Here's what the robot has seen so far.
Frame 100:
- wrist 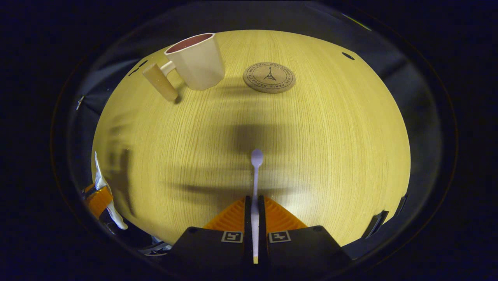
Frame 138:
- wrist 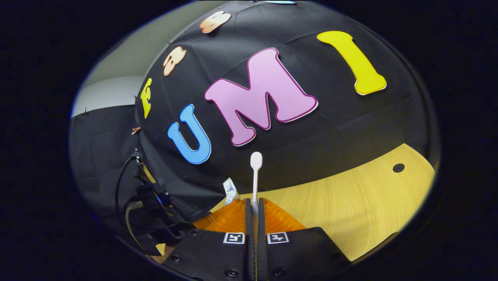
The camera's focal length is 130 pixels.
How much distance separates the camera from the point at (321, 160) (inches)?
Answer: approx. 15.9 inches
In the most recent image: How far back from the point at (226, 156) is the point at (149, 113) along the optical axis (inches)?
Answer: approx. 4.6 inches
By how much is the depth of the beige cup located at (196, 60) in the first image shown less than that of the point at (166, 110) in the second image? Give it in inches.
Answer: 18.3 inches
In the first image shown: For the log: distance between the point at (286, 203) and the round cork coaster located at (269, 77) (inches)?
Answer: approx. 8.5 inches
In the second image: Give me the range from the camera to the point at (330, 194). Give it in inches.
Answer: approx. 12.8 inches
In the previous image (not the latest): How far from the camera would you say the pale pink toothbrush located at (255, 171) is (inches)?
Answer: approx. 5.8 inches
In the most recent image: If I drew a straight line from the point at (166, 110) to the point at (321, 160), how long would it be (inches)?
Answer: approx. 32.1 inches
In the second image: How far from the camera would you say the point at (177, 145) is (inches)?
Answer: approx. 25.1 inches
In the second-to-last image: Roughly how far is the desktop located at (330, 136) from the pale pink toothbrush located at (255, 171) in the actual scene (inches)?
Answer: approx. 4.8 inches
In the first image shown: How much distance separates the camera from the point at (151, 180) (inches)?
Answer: approx. 6.0 inches
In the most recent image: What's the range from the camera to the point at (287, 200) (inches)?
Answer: approx. 17.2 inches
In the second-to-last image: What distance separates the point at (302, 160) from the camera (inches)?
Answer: approx. 5.9 inches
